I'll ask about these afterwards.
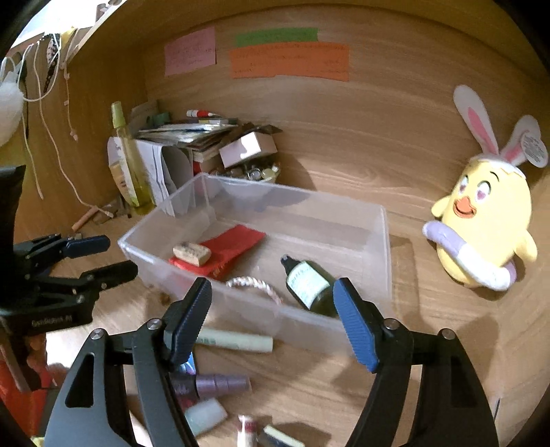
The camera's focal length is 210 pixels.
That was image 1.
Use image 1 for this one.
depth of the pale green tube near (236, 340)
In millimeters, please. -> 170
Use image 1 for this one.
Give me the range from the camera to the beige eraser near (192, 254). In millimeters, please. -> 221
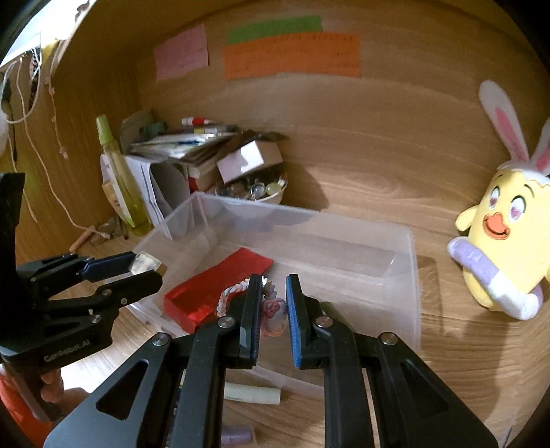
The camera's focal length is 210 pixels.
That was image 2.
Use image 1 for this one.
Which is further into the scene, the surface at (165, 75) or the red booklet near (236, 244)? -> surface at (165, 75)
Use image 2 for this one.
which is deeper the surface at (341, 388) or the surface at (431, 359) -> surface at (431, 359)
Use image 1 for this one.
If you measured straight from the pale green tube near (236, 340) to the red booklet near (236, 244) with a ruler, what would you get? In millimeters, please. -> 129
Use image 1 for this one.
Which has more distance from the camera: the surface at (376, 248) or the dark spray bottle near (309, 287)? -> surface at (376, 248)
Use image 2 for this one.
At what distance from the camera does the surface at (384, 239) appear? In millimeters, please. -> 193
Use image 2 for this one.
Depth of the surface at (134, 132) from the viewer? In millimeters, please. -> 324
